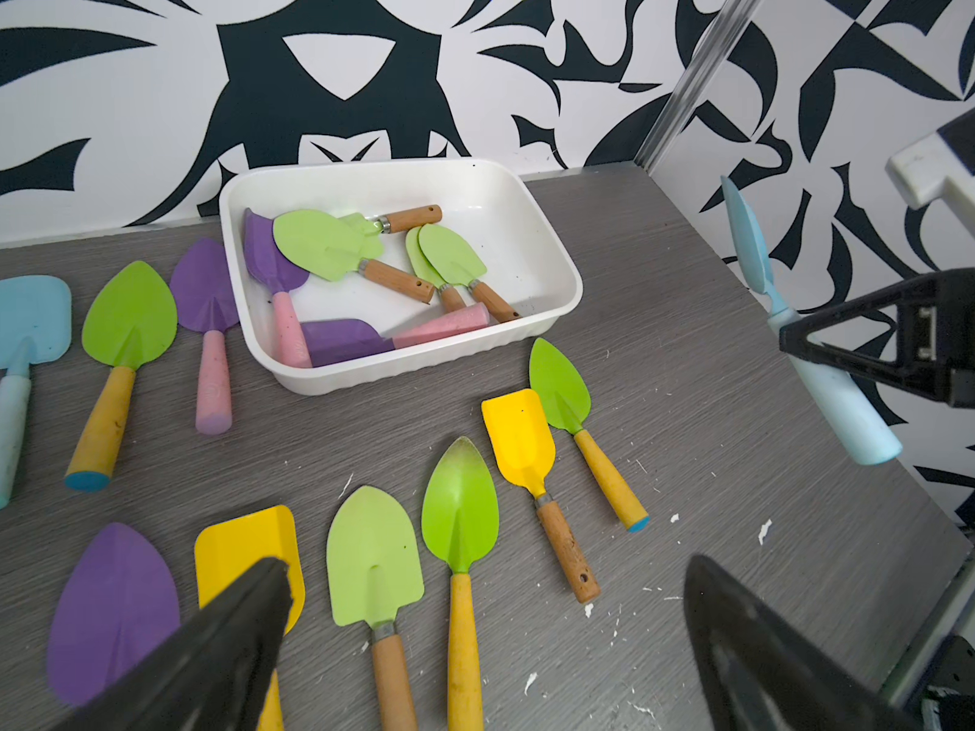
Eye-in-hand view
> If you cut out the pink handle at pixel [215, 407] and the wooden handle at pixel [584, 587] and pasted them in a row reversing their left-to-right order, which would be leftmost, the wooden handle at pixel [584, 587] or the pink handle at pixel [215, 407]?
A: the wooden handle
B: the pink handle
A
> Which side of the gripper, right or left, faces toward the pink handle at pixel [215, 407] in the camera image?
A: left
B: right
A
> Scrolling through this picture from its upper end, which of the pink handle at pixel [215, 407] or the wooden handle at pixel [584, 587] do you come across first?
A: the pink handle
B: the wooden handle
A
